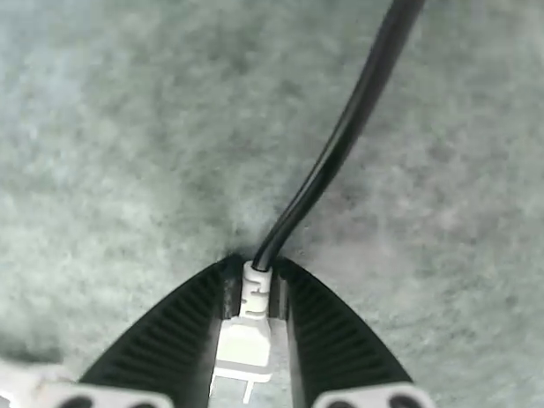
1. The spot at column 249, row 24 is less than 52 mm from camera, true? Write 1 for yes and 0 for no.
0
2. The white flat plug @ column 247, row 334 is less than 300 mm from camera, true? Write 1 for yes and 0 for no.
1
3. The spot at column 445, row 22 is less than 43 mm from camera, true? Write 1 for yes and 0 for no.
0
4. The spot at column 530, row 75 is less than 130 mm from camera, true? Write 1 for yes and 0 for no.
1
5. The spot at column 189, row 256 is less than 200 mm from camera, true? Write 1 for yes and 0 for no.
1
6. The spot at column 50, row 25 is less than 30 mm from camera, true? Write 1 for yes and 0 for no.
0
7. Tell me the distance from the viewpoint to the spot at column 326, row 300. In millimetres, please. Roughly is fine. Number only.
105
